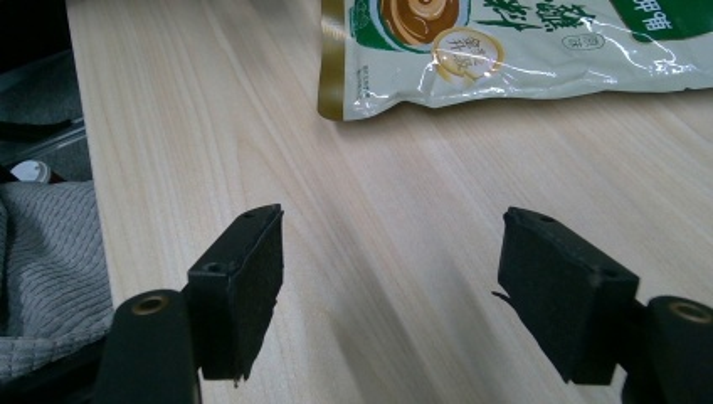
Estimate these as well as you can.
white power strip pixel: not visible
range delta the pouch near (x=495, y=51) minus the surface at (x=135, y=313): 3.8 in
